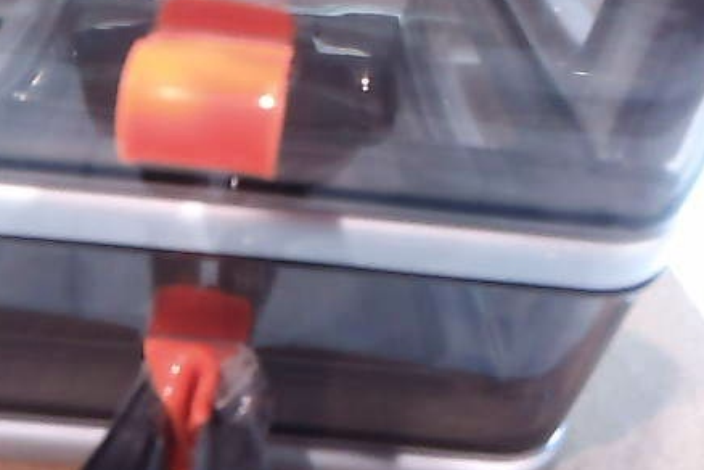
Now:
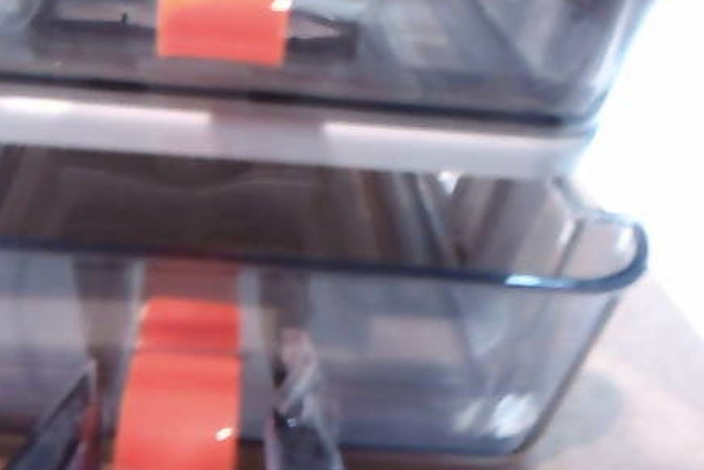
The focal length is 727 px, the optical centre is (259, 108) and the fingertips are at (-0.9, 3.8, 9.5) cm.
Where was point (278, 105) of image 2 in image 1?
[287, 197]
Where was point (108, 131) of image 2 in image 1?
[83, 220]
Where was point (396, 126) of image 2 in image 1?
[427, 225]
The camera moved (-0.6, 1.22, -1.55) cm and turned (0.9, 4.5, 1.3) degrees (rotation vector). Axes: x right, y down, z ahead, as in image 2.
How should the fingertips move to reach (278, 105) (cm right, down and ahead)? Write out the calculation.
Match in image 1: (287, 197)
Lens distortion: small
With the camera's turn undone = (287, 197) rotated by (-0.9, -4.5, -1.3) degrees = (232, 209)
Disparity in y = 209 − 105 = 104 px
Pixels from centre = 209 − 108 = 101 px
Depth = (focal length × move down − pixels from centre × move ahead) ÷ disparity = (727 × 1.22 − 101 × (-1.55)) ÷ 104 = (886.94 − (-156.55)) ÷ 104 = 1043.49 ÷ 104 = 10.0 cm
Right of the camera = (x − centre x) × depth ÷ focal length = (278 − 259) × 10.0 ÷ 727 = 0.3 cm
Down from the camera = (y − centre y) × depth ÷ focal length = (105 − 108) × 10.0 ÷ 727 = 0.0 cm
From the fingertips = (right, down, depth) − fingertips = (0.3, 0.0, 10.0) − (-0.9, 3.8, 9.5) = (1.2, -3.8, 0.5) cm
If I closed now, would that point be between the fingertips? no
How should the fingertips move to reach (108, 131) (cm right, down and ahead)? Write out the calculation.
Match in image 1: (83, 220)
Lens distortion: small
With the camera's turn undone = (83, 220) rotated by (-0.9, -4.5, -1.3) degrees = (24, 239)
Disparity in y = 239 − 131 = 108 px
Pixels from centre = 239 − 108 = 131 px
Depth = (focal length × move down − pixels from centre × move ahead) ÷ disparity = (727 × 1.22 − 131 × (-1.55)) ÷ 108 = (886.94 − (-203.05)) ÷ 108 = 1089.99 ÷ 108 = 10.1 cm
Right of the camera = (x − centre x) × depth ÷ focal length = (108 − 259) × 10.1 ÷ 727 = -2.1 cm
Down from the camera = (y − centre y) × depth ÷ focal length = (131 − 108) × 10.1 ÷ 727 = 0.3 cm
From the fingertips = (right, down, depth) − fingertips = (-2.1, 0.3, 10.1) − (-0.9, 3.8, 9.5) = (-1.2, -3.5, 0.6) cm
If I closed now, would that point be between the fingertips? no
